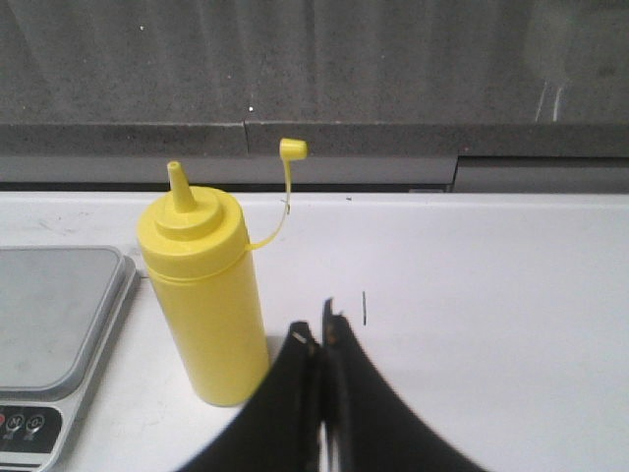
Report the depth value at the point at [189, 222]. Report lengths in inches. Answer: 10.2 in
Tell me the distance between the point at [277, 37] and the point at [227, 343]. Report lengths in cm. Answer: 49.0 cm
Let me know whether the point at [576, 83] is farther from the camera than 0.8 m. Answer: No
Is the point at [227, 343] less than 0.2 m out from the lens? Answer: No
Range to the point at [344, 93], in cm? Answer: 53.9 cm
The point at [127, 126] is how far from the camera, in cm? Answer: 50.1 cm
